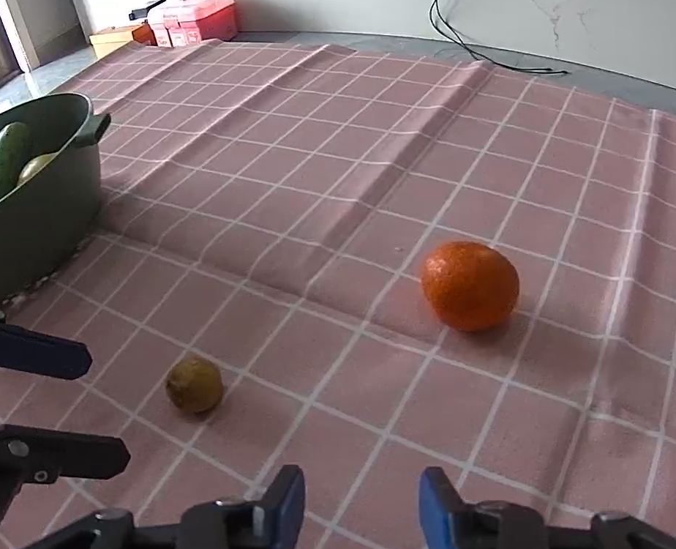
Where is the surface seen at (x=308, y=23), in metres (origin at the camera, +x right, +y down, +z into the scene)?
(-0.111, -0.889, 1.793)

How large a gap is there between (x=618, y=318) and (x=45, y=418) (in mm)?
309

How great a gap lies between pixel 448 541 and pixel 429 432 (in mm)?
135

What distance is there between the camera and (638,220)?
1.015 ft

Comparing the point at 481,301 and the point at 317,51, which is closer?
the point at 481,301

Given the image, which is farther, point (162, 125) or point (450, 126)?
point (162, 125)

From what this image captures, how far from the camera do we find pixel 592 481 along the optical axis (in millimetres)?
198

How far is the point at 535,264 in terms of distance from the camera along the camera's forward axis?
0.965 ft

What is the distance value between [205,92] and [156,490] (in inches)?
16.56

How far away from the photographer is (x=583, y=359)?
0.795 ft

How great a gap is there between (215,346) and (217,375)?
34 millimetres

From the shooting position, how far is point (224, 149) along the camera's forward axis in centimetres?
43.3

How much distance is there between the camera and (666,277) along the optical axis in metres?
0.275

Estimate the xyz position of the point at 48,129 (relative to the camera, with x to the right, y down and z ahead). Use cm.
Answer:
(-24.4, -13.0, 41.0)

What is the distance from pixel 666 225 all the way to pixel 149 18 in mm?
2031

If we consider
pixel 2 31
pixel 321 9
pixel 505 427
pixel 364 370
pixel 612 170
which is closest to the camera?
pixel 505 427

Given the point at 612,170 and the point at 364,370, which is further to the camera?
the point at 612,170

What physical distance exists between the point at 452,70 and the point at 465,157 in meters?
0.163

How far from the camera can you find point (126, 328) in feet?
0.988

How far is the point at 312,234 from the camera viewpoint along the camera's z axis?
332 millimetres

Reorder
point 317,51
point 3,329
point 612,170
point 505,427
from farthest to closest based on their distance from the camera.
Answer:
point 317,51 → point 612,170 → point 505,427 → point 3,329

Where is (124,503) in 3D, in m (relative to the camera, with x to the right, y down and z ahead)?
(-0.099, 0.101, 0.220)

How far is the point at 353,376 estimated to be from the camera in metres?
0.255
